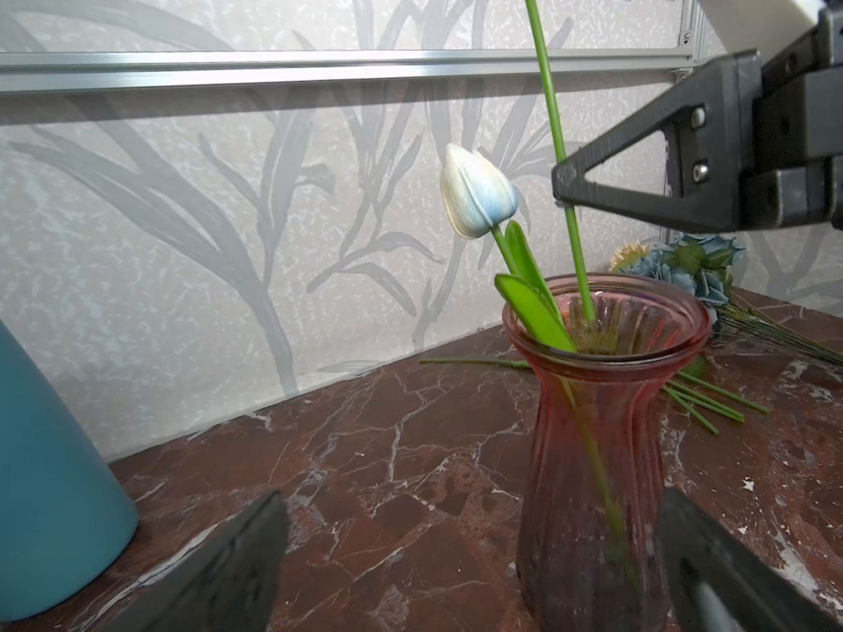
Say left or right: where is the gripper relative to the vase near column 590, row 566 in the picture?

Left.

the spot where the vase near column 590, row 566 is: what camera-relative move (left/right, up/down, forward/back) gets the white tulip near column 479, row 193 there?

6.4 cm to the right, 18.8 cm down, 3.5 cm forward.

